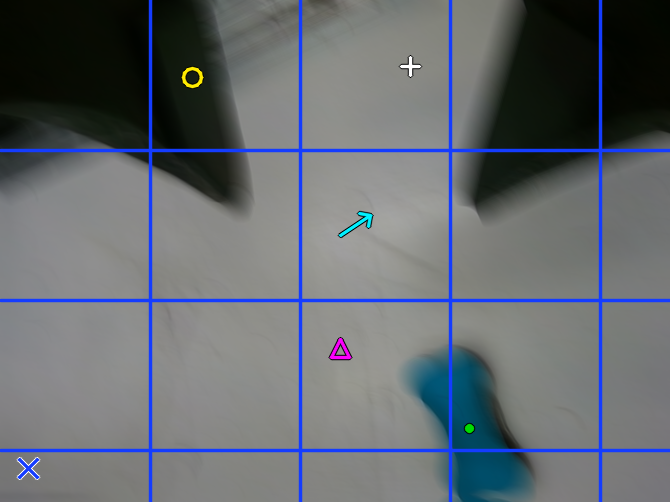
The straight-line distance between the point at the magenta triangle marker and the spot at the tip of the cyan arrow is 8.8 cm.
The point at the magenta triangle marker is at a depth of 26.3 cm.
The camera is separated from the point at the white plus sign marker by 27.2 cm.
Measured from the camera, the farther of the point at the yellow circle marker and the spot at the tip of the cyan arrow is the spot at the tip of the cyan arrow.
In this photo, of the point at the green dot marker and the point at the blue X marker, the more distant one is the point at the blue X marker.
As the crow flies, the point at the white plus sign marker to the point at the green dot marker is 22.3 cm.
